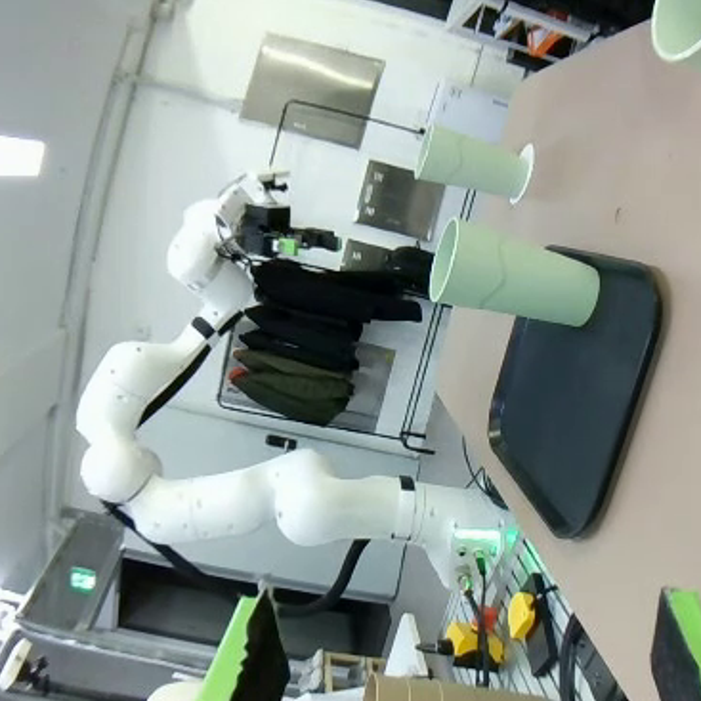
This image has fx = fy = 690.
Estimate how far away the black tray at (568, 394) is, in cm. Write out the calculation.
True size ≈ 26.5 cm
Edges: (531, 503), (612, 258)
Apparent size = √((612 - 531)² + (503 - 258)²) = 258 px
Depth = focal length × true size / apparent size = 690 × 26.5 / 258 = 70.9 cm
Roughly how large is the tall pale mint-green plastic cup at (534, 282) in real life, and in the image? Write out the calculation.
True size ≈ 17.2 cm
Edges: (434, 257), (597, 298)
Apparent size = √((597 - 434)² + (298 - 257)²) = 168 px
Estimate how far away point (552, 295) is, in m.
0.67
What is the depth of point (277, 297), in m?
4.12
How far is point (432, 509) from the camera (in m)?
1.14
